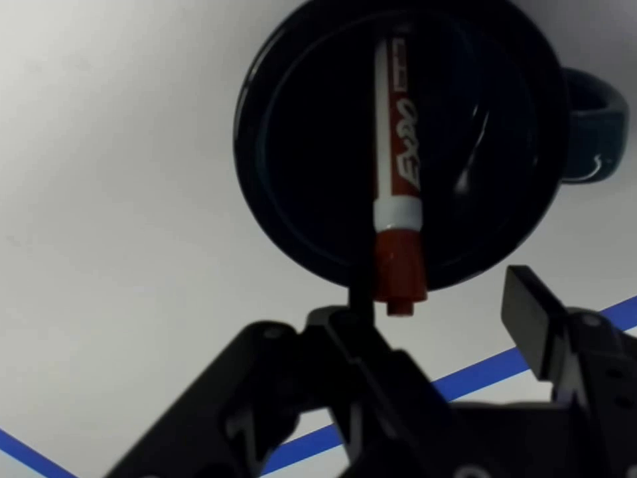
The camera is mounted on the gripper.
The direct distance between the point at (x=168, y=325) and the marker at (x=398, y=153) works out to 214 mm.
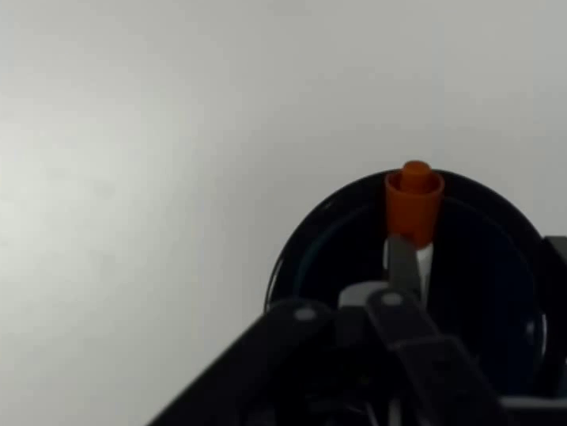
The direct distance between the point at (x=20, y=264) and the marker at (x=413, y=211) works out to 182 mm.
